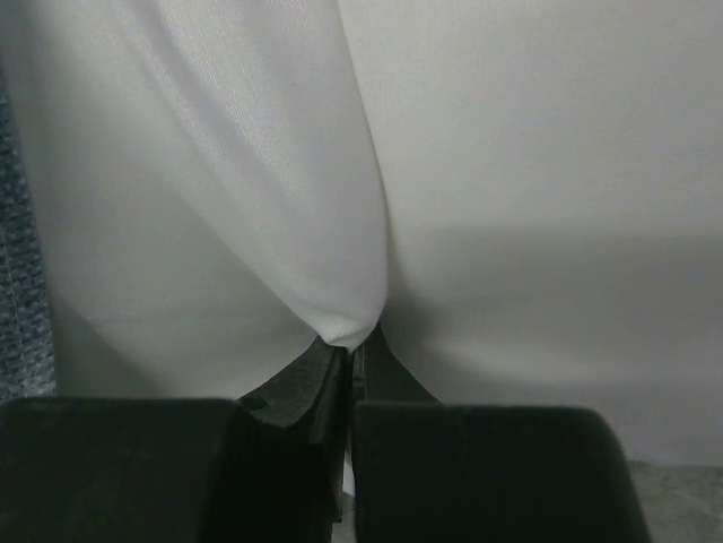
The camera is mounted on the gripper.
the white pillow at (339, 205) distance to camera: 0.133 metres
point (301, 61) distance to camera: 0.118 metres
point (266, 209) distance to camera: 0.131 metres
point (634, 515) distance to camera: 0.030 metres
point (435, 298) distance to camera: 0.144 metres
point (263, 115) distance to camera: 0.122 metres
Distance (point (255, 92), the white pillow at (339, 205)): 0.038 metres
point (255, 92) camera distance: 0.120 metres
